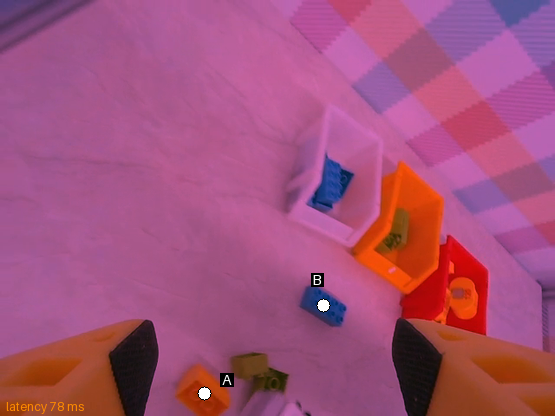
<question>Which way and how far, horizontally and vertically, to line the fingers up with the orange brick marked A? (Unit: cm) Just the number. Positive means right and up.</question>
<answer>-7.0, -24.6</answer>
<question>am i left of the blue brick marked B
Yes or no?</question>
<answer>Yes.</answer>
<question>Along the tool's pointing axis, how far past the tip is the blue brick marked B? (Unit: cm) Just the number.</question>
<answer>28.8</answer>
